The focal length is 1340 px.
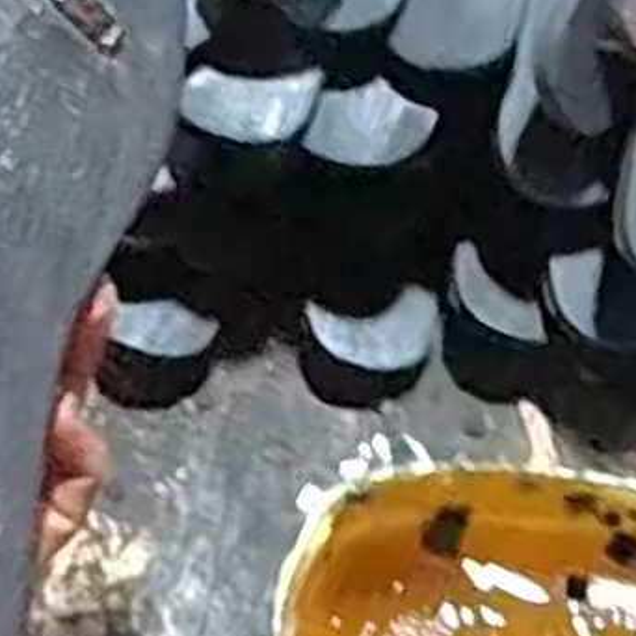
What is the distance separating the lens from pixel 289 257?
671 mm

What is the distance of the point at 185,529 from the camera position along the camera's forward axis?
67.3 cm

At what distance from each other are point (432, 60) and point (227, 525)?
0.254 meters

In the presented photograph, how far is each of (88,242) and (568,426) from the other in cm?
39.4

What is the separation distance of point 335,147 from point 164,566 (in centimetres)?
22.3

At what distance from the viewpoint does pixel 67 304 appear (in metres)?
0.330

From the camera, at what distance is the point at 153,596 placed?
25.67 inches

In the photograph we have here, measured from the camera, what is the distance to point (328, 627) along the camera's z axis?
60.0 cm

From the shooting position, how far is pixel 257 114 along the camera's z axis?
592 millimetres

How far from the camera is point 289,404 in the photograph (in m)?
0.695

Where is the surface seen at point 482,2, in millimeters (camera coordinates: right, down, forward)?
(73, -140, 584)

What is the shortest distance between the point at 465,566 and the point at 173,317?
0.189m

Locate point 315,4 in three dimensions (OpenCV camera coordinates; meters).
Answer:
(-0.001, -0.136, 0.575)

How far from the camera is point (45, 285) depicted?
1.075 feet

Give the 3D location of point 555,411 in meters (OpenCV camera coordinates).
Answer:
(0.120, 0.047, 0.679)

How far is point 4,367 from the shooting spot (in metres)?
0.319

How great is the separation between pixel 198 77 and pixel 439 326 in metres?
0.195

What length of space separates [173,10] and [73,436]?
0.116 metres
